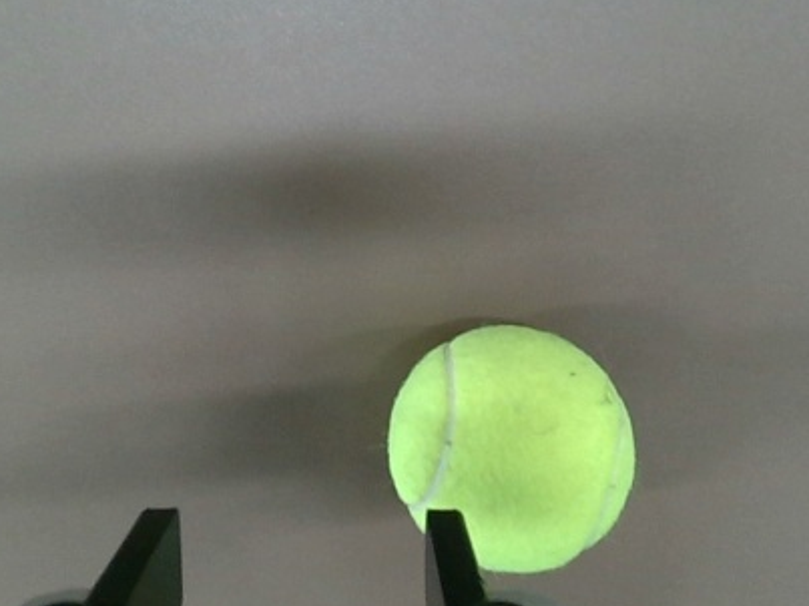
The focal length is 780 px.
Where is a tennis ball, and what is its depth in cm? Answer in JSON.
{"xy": [510, 434], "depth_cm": 19.2}
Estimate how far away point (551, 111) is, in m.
0.218
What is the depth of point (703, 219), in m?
0.226
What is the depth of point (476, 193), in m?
0.224
